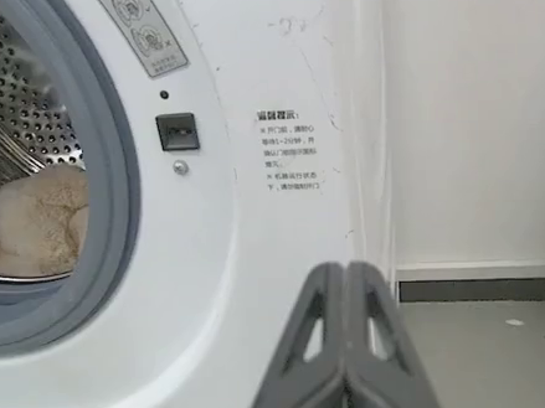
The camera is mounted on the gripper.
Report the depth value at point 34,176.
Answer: 67.1 centimetres from the camera.
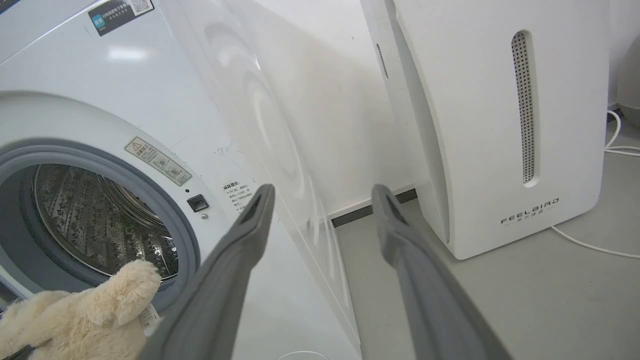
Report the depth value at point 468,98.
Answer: 43.7 centimetres from the camera.
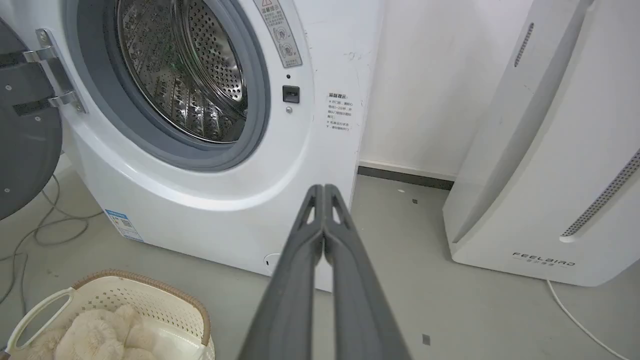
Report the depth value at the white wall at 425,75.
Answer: 73.3 centimetres from the camera.
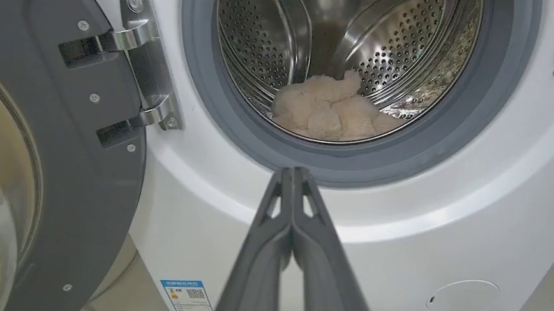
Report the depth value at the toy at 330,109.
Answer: 52.9 centimetres from the camera.
